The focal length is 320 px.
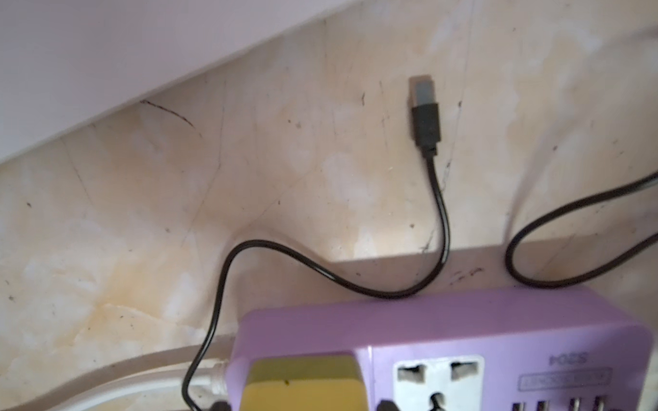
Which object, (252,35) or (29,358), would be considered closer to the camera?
(252,35)

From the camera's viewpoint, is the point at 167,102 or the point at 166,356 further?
the point at 166,356

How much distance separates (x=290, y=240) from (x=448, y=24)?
0.094 metres

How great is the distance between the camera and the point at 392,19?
0.399 feet

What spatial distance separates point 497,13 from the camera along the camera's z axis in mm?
124

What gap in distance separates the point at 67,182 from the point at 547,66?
18.9 centimetres

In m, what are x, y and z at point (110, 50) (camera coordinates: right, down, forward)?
(-0.071, -0.047, 0.103)

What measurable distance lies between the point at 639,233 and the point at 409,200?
0.324ft

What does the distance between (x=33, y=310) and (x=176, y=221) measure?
0.273ft

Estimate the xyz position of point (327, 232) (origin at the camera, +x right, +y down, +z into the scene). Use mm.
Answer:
(-1, 11, 138)

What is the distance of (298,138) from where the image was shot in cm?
12.8

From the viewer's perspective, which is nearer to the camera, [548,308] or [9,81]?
[9,81]

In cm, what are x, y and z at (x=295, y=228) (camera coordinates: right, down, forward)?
(-1.5, 1.0, 13.6)

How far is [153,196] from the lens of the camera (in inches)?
5.06

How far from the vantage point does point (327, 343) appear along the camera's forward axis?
12.1cm

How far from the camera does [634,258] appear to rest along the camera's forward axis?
151 mm

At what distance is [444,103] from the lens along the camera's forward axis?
0.426 ft

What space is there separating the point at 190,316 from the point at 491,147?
144mm

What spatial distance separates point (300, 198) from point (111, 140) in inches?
3.05

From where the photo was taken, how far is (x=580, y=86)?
132mm

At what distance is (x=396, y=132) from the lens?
0.131 meters
